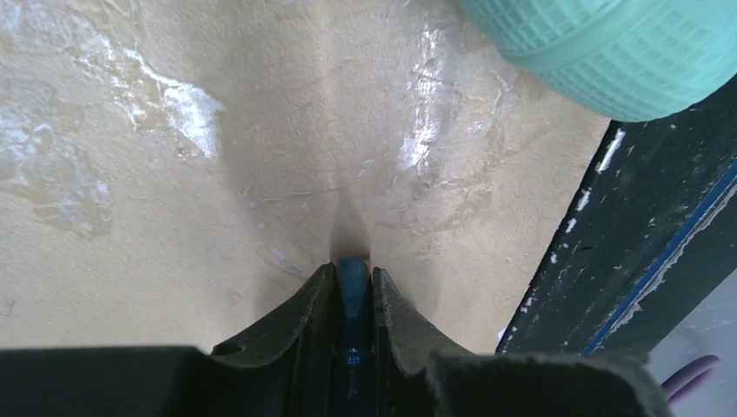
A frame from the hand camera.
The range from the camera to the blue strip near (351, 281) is 14 cm.
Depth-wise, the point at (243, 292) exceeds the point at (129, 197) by 4 cm.
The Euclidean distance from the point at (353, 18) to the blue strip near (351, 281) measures 9 cm.
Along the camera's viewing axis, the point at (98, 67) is 10 cm out.
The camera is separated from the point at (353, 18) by 10 cm.
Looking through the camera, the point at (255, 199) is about 13 cm away.
